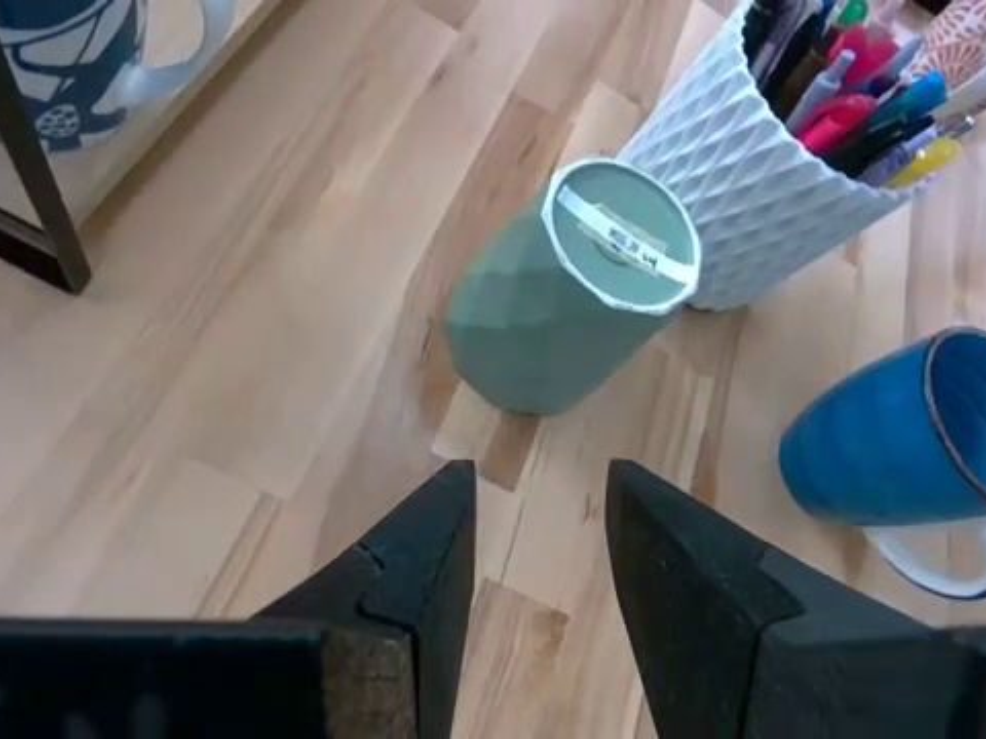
| the blue mug at (929, 442) left-right offset relative to the gripper (cm) | 17.5 right |
| the green mug at (582, 280) vert. offset from the tool axis, wrist cam (cm) | 0.6 up |
| Up/down to aim the jaws at the pen cup at (779, 208) (camera frame) | up |
| the pen cup at (779, 208) offset from gripper (L/R) (cm) | 12.1 right |
| forward reach from the fingertips to the blue mug at (929, 442) (cm) | 15.6 |
| the pen cup at (779, 208) depth estimate (cm) | 30.0 |
